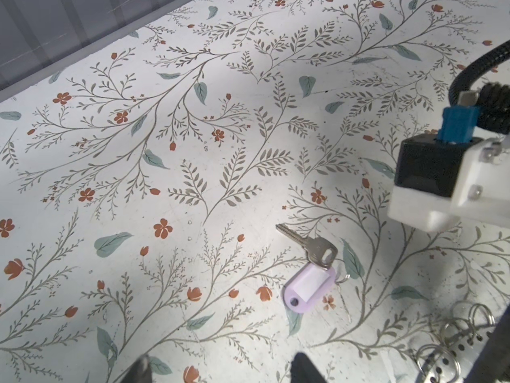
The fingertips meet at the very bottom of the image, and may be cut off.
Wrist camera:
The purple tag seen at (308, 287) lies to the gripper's right.
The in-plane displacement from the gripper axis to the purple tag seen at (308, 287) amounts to 7 cm to the right and 6 cm down.
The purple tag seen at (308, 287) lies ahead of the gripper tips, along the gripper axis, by 10 cm.
